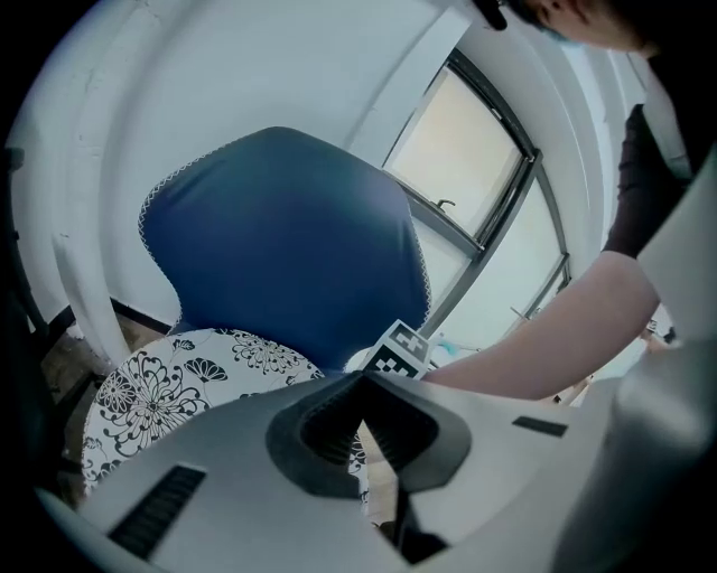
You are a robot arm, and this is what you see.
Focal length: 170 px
Point (514, 289) vs point (252, 228): is the first one nearer the camera?
(a) No
(b) Yes
a
I'm checking: point (363, 130) further than 70 cm from the camera?
(a) No
(b) Yes
a
Looking at this photo, is point (221, 285) farther from the camera than point (443, 266)?
(a) Yes
(b) No
b
Give me the range from the camera to point (453, 338).
(a) 286.2 cm
(b) 143.7 cm
(c) 569.7 cm
b
i need the depth for point (368, 338)
(a) 30.1 cm
(b) 13.7 cm
a
What's the as-the-crow-flies distance from point (368, 338) to point (443, 266)?
(a) 189.8 cm
(b) 88.9 cm
b
How far apart, point to point, are point (453, 338) and point (252, 228)?
(a) 170.6 cm
(b) 97.9 cm
a
how far is point (363, 130) from point (514, 289) in real life
(a) 388.9 cm
(b) 182.4 cm
b
